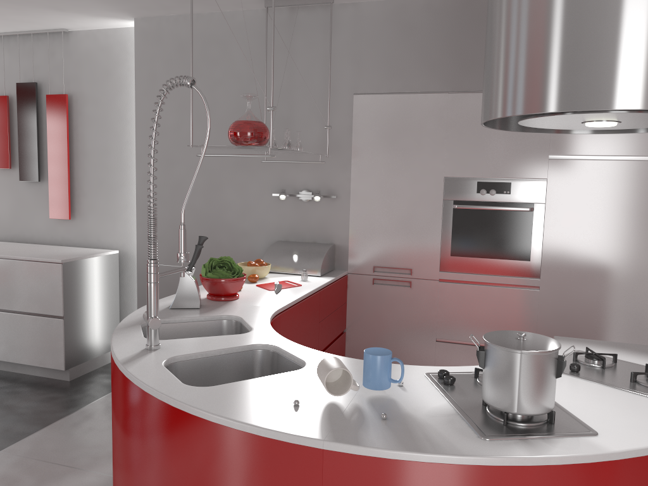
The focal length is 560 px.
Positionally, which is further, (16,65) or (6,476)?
(16,65)

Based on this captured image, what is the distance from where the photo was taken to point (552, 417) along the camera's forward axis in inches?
55.3

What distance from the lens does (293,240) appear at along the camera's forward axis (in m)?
3.84

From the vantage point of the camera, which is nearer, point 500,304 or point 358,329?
point 500,304

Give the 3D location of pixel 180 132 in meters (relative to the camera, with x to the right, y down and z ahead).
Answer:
(-1.03, -0.79, 4.02)

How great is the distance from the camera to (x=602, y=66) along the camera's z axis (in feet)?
4.15

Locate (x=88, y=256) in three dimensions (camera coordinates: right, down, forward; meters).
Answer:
(-1.73, 0.10, 4.12)

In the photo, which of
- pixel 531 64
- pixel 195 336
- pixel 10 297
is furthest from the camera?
pixel 10 297

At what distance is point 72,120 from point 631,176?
4.06m

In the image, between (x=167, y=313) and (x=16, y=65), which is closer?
(x=167, y=313)

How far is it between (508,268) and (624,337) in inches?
29.8

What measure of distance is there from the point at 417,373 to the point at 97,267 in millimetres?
3171

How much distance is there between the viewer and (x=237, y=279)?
106 inches

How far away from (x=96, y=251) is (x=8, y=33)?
77.0 inches

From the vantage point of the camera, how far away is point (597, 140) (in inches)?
127

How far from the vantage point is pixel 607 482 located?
1281mm

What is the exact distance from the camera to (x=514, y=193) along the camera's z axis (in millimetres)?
3380

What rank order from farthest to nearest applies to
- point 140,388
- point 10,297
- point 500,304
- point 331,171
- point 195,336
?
point 10,297
point 331,171
point 500,304
point 195,336
point 140,388

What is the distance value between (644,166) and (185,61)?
301cm

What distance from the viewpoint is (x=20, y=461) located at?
2.88m

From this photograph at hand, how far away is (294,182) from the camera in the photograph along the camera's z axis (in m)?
3.79

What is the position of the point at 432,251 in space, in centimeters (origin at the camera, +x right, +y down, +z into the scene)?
(69, 5, 356)

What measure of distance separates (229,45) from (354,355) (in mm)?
2280
